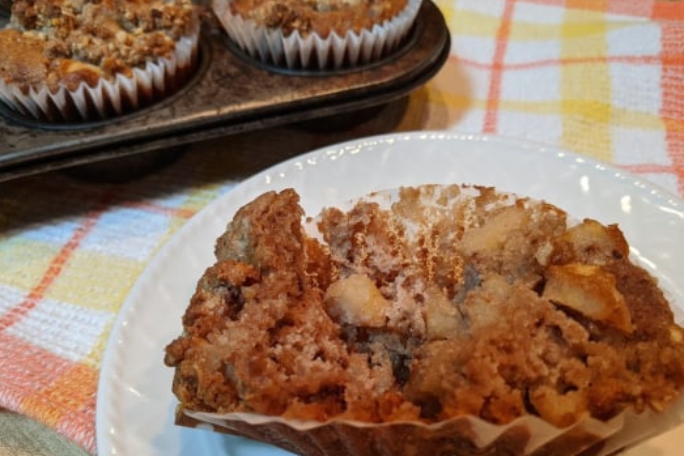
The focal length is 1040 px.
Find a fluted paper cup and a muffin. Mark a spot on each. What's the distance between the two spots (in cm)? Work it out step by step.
Fluted paper cup: pixel (455, 451), depth ≈ 15.8 cm
Muffin: pixel (432, 342), depth ≈ 16.4 cm
Difference in the image plane ≈ 1.6 cm
Depth difference = 16.4 - 15.8 = 0.6 cm
Straight-line distance = sqrt(difference in the image plane^2 + depth difference^2) = sqrt(1.6^2 + 0.6^2) = 1.7 cm
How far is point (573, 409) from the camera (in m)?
0.150
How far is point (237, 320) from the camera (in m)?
0.169
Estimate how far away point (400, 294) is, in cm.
18.0
